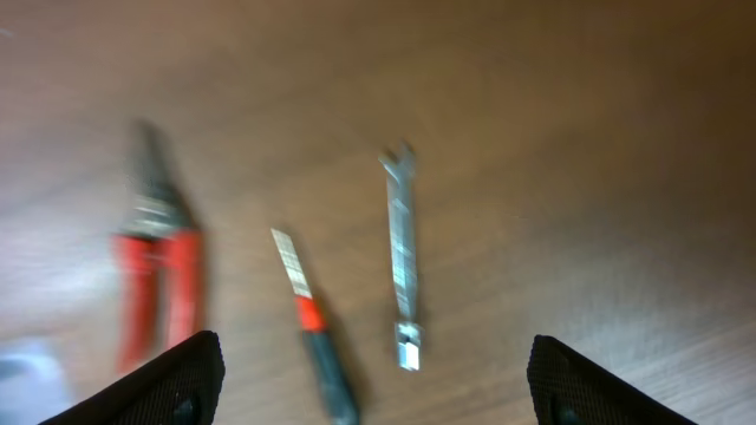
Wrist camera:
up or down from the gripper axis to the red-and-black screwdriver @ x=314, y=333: down
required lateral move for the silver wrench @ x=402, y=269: right
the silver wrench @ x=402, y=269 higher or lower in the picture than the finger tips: higher
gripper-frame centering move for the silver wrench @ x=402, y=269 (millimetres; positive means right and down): [18, 76]
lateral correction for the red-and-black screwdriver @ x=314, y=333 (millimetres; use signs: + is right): -40
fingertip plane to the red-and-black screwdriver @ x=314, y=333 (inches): 5
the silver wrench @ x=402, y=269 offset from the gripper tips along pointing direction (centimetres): 15
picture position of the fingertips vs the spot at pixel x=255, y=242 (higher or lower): lower
